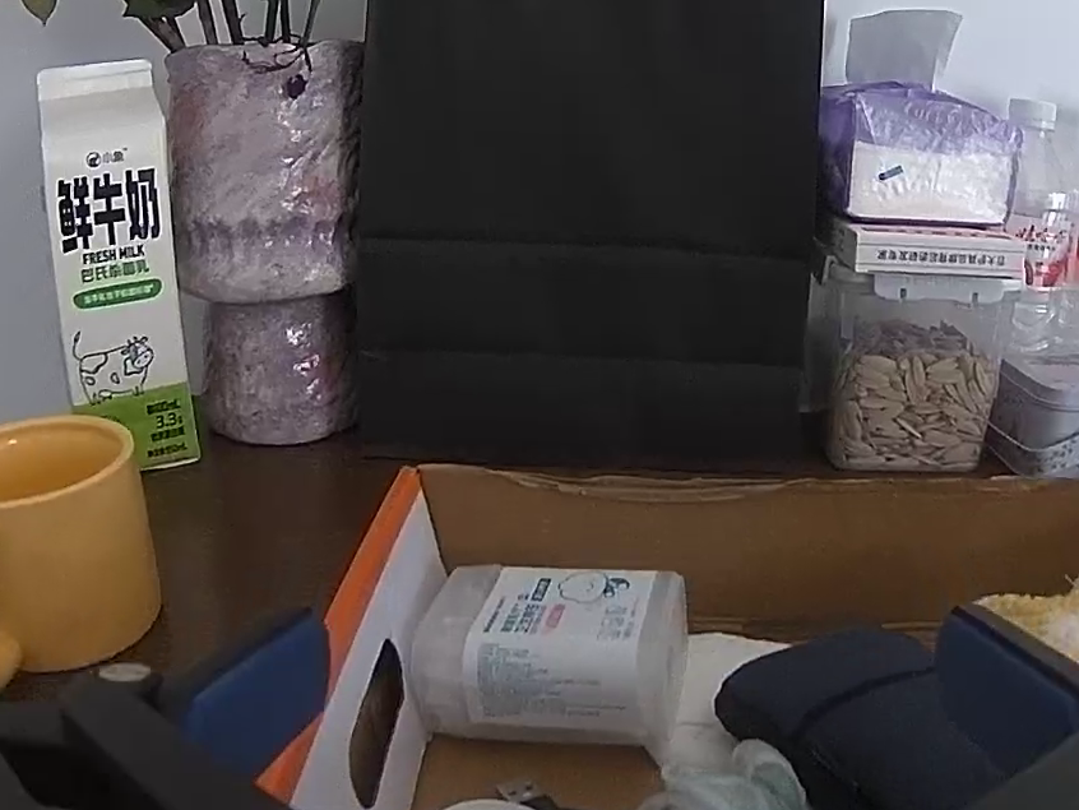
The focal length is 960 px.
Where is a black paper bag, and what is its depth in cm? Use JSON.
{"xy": [591, 167], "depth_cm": 50.4}
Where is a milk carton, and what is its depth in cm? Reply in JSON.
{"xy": [112, 263], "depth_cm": 45.9}
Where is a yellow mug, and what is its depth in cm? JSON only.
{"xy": [36, 544], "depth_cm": 29.7}
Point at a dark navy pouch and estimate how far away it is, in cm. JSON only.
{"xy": [878, 722], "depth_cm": 22.6}
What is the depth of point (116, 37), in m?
0.569
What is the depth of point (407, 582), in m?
0.318
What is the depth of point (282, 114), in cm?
48.3
